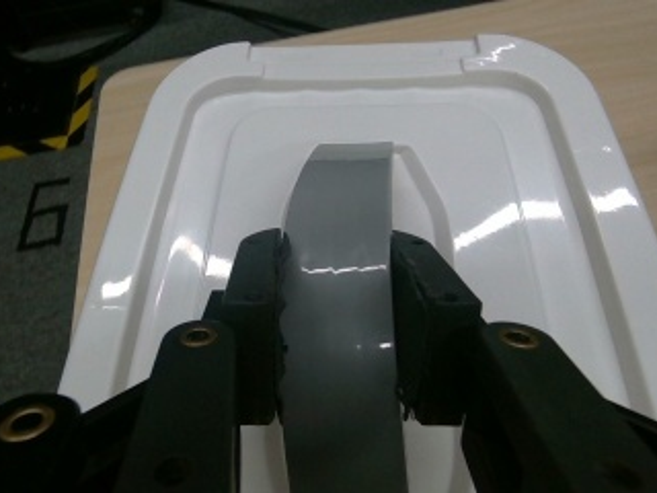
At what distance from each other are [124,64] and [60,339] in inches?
36.34

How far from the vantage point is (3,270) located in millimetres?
922

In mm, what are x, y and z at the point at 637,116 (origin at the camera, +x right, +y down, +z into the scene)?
(205, -87, 311)

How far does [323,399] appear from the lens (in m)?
0.081

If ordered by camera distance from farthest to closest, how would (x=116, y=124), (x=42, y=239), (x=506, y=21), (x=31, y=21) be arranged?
(x=31, y=21)
(x=42, y=239)
(x=506, y=21)
(x=116, y=124)

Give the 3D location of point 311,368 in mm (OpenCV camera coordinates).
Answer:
(-3, 23, 83)

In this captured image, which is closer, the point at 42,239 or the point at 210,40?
the point at 42,239

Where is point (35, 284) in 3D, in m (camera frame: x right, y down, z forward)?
(-0.628, 0.082, 0.901)

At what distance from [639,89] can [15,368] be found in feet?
3.332

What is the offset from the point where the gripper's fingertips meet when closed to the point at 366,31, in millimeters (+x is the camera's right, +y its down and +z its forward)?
(30, -184, 256)

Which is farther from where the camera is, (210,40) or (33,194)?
(210,40)

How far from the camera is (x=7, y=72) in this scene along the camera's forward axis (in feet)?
3.848

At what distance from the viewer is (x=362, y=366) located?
83 mm

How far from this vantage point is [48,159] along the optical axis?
1.089m

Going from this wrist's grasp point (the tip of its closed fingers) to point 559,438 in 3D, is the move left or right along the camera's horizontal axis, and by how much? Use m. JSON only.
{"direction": "right", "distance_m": 0.025}

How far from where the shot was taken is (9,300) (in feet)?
2.898

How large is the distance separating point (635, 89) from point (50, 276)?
3.342ft

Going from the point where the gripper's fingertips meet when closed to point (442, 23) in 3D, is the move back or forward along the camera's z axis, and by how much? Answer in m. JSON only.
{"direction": "forward", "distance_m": 0.257}

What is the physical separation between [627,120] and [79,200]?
106.4 cm

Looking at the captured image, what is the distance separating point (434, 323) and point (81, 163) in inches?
47.87

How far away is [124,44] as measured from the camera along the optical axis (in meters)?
1.388

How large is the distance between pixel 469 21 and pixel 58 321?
2.916 feet

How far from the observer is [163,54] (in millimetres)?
1371

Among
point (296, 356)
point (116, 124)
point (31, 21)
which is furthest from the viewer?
point (31, 21)

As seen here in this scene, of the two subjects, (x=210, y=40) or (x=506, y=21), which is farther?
(x=210, y=40)

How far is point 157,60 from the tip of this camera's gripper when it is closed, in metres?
1.480

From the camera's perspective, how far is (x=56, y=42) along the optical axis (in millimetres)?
1389
